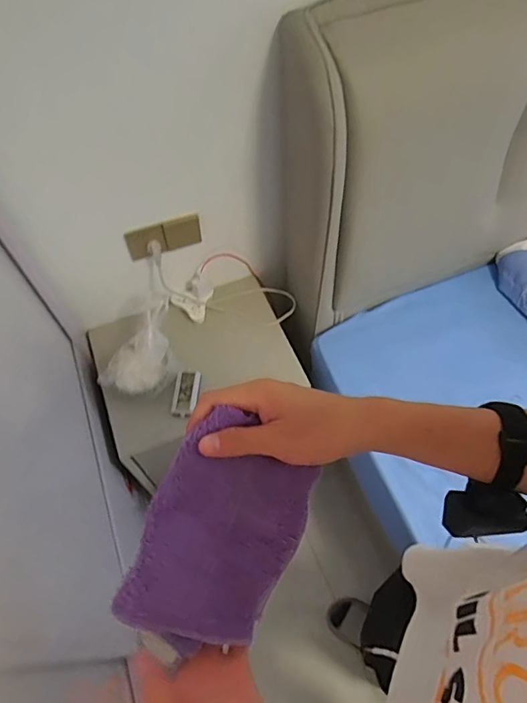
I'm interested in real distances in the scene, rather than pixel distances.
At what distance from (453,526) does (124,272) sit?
0.957m

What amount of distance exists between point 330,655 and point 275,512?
3.608 ft

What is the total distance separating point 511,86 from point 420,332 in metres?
0.600

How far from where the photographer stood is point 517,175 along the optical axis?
131.8cm

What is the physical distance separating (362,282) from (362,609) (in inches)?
34.26

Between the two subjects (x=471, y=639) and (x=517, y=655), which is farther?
(x=471, y=639)

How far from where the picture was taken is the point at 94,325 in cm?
123.5

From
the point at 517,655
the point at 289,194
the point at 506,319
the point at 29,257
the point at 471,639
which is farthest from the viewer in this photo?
the point at 506,319

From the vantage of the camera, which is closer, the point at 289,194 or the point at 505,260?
the point at 289,194

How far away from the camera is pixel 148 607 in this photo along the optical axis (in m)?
0.347

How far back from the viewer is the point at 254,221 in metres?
1.159

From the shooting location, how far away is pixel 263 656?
122.8 centimetres

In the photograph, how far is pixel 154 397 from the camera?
3.631 feet

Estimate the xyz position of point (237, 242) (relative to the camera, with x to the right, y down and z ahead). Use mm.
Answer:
(-66, -275, 1202)

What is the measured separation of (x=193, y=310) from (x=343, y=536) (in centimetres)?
73.6

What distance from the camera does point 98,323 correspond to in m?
1.255

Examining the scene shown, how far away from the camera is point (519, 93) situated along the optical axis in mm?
1122

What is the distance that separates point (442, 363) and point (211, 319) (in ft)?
1.998

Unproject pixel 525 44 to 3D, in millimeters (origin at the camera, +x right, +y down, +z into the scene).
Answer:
(550, -642, 1001)

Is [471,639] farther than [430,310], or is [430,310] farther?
[430,310]

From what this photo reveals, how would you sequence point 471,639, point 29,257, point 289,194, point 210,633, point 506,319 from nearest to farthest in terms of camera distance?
1. point 471,639
2. point 210,633
3. point 29,257
4. point 289,194
5. point 506,319

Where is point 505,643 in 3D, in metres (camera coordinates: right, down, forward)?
(0.140, 0.168, 0.276)

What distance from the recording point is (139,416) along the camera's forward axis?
1121 mm
